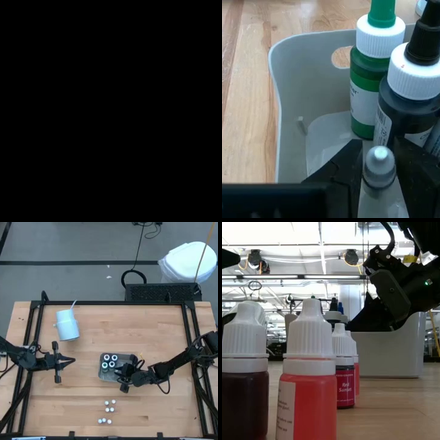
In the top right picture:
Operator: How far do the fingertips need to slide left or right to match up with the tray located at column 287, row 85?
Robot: Left by 6.3 centimetres
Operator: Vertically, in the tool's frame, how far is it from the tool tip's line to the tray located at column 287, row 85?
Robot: Up by 2.2 centimetres
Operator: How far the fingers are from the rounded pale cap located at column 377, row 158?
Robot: 2.0 centimetres
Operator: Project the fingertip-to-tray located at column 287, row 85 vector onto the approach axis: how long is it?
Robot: 4.3 centimetres
